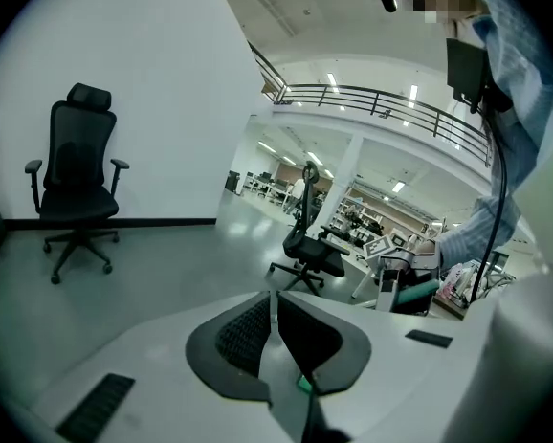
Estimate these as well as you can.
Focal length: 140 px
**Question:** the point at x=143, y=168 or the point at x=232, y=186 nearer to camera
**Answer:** point at x=143, y=168

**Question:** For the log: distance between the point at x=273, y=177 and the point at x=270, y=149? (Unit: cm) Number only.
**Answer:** 100

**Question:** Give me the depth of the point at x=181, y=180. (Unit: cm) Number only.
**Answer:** 133

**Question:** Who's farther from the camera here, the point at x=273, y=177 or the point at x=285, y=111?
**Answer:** point at x=273, y=177

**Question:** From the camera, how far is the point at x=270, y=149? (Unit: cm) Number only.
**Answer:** 470

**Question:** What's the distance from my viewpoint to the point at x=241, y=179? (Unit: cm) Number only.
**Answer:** 489

